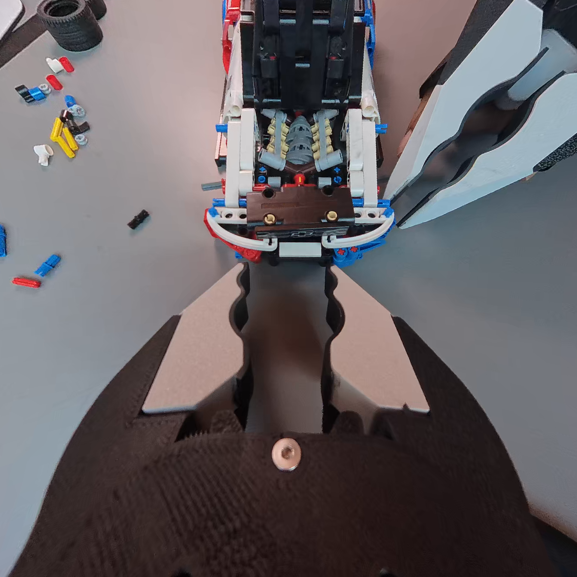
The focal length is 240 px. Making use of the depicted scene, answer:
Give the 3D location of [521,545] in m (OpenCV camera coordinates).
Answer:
(0.041, 0.045, 0.042)

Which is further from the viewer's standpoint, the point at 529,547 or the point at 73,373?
the point at 73,373

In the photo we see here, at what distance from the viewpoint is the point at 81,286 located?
0.519 ft

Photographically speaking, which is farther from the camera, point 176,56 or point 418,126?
point 176,56

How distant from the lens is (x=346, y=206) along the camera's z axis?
12.7 centimetres

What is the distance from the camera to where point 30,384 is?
5.47 inches

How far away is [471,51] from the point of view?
11.7 cm

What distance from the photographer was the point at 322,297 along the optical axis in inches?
6.20

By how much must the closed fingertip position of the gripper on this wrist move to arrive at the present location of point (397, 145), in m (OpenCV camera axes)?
(0.090, -0.104, 0.047)

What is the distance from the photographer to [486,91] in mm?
119

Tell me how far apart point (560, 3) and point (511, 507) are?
0.626 ft

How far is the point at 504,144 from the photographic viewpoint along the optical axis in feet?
0.399

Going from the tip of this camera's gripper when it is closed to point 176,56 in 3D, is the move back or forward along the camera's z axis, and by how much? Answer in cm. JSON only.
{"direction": "forward", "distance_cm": 8.0}

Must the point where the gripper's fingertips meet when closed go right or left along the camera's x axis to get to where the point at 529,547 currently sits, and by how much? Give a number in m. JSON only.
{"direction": "right", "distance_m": 0.042}

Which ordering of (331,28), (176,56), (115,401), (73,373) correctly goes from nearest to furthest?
(115,401) < (331,28) < (73,373) < (176,56)

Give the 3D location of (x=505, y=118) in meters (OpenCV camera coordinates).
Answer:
(0.168, -0.132, 0.188)

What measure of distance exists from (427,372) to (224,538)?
63mm

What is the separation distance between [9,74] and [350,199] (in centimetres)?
33.8

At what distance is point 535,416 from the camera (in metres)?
0.135

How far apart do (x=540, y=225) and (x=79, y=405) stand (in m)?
0.321

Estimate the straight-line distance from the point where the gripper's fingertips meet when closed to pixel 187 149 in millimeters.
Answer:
135

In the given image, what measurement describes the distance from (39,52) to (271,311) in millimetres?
341

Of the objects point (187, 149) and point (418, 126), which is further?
point (187, 149)

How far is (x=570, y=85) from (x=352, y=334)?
0.153 m

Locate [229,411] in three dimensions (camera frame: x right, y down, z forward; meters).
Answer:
(-0.015, 0.031, 0.060)

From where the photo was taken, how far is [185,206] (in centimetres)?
17.9

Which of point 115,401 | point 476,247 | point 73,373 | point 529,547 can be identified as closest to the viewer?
point 529,547
